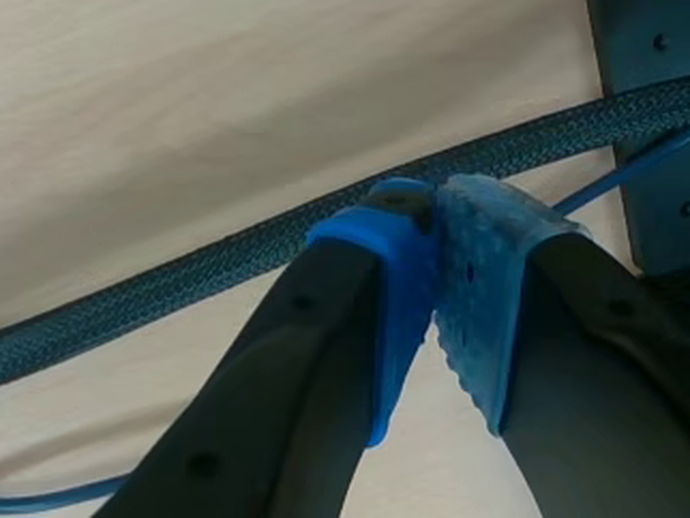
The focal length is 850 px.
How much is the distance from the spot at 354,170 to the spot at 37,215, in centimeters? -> Around 9.9 cm
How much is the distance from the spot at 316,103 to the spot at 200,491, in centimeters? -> Around 20.6 cm
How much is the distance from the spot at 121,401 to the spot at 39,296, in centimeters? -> Around 4.4 cm
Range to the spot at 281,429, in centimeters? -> Around 7.5 cm
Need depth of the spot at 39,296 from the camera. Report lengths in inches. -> Around 10.5 in
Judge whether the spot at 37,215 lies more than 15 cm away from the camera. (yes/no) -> Yes
